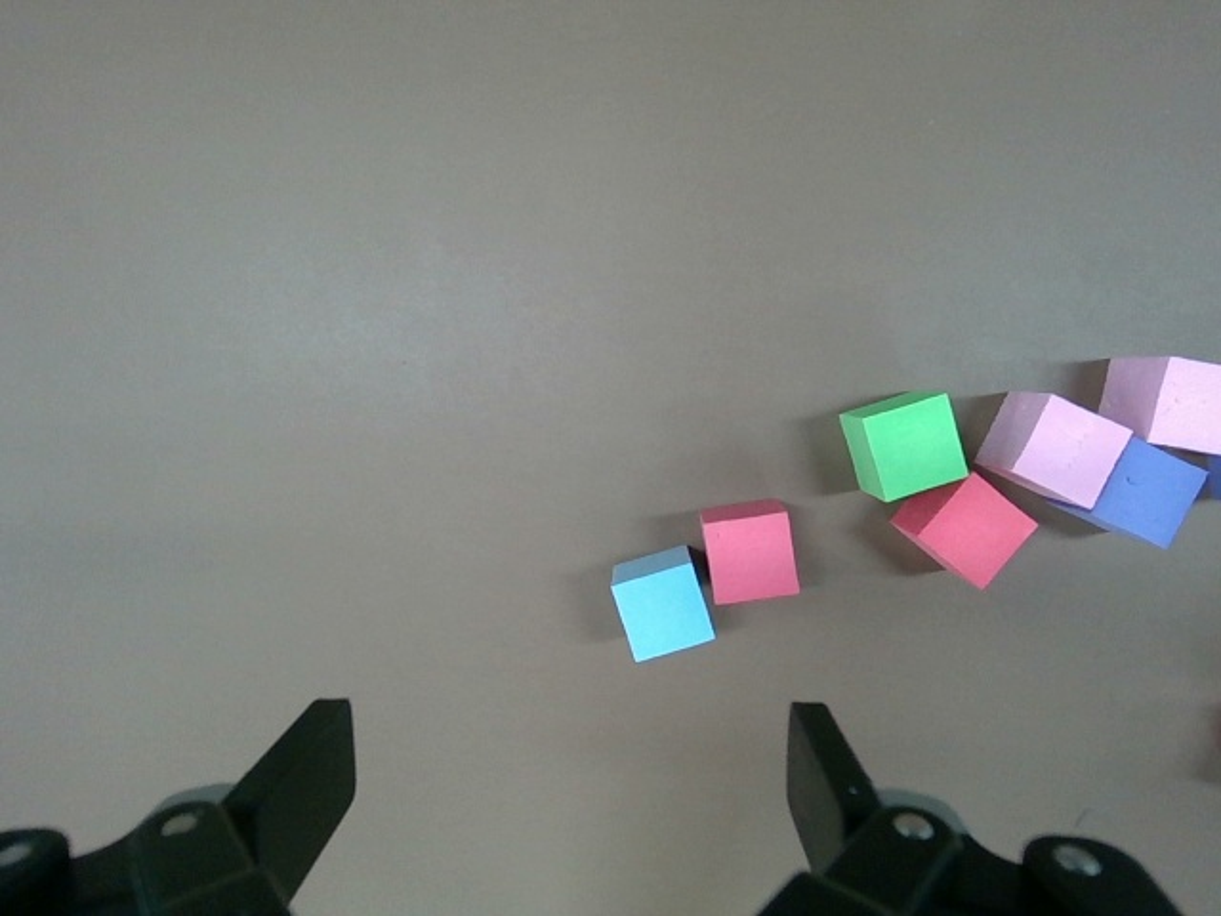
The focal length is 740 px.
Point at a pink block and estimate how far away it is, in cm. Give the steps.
Location: (1054, 447)
Opposite edges: (1034, 489), (1072, 406)
Apparent span = sqrt((1072 - 1034)^2 + (489 - 406)^2) = 91 px
Real span ≈ 6.2 cm
Depth = focal length * real span / apparent span = 740 * 6.2 / 91 = 50.4 cm
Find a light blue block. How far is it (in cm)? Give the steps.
Location: (659, 596)
Opposite edges: (621, 615), (700, 592)
Apparent span = sqrt((700 - 621)^2 + (615 - 592)^2) = 82 px
Real span ≈ 5.8 cm
Depth = focal length * real span / apparent span = 740 * 5.8 / 82 = 52.3 cm
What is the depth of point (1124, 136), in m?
0.542
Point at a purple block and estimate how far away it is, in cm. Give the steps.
Location: (1164, 395)
Opposite edges: (1157, 444), (1173, 357)
Apparent span = sqrt((1173 - 1157)^2 + (444 - 357)^2) = 88 px
Real span ≈ 5.9 cm
Depth = focal length * real span / apparent span = 740 * 5.9 / 88 = 49.6 cm
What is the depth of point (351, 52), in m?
0.548
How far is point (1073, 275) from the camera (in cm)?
55.4
